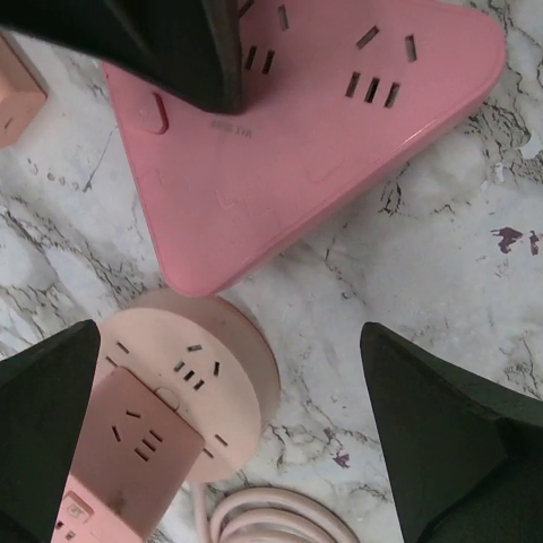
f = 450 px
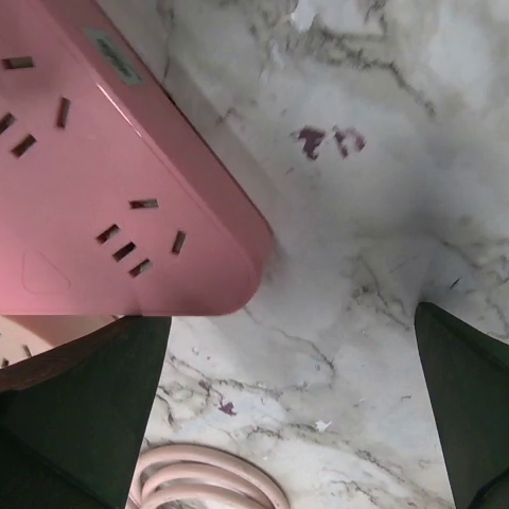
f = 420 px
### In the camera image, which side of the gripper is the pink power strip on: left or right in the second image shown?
left

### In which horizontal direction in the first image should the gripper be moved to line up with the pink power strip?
right

